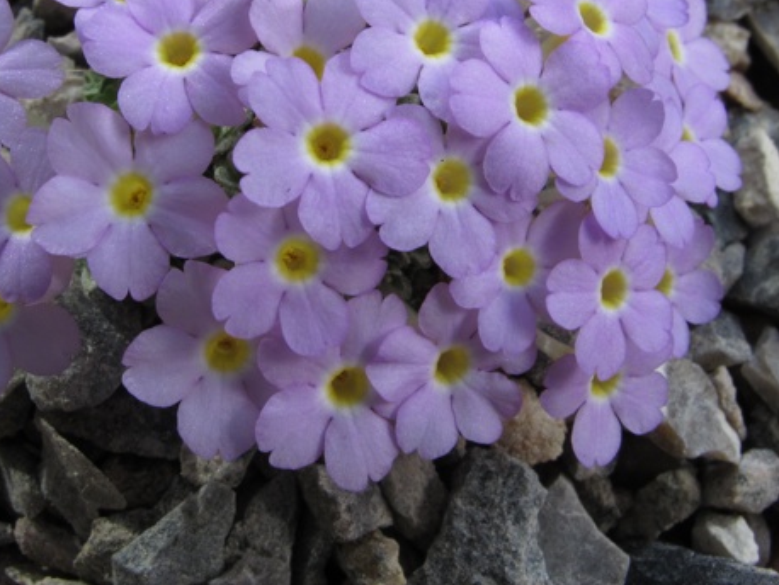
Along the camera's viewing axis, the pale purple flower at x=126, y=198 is 19.2 cm out.
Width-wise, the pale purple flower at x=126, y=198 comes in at 1.9 cm.
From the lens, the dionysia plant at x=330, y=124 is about 19.0 cm away.
